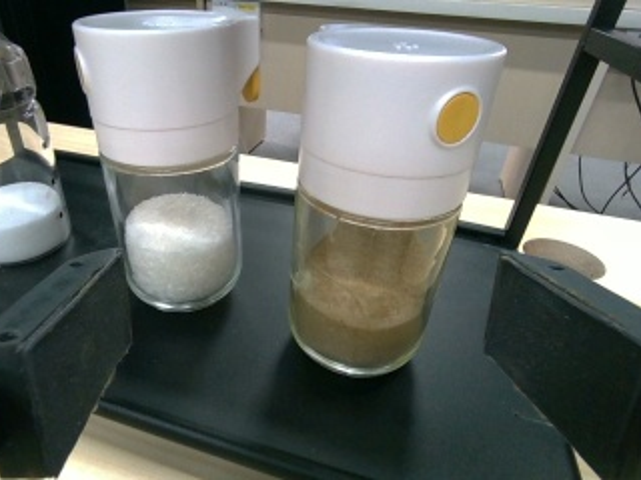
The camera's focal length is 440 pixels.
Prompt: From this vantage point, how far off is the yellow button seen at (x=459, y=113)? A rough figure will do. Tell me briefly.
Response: Approximately 12 cm.

